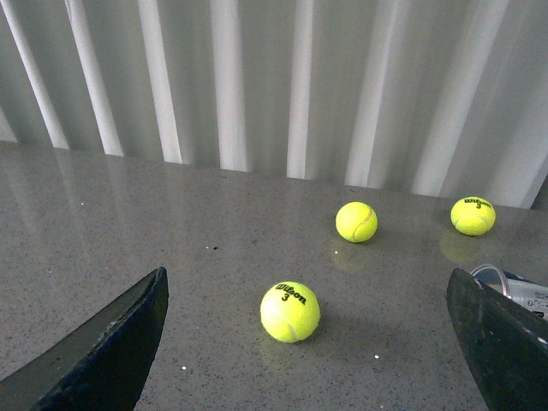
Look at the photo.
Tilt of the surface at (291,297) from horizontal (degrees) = 13
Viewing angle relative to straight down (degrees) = 60
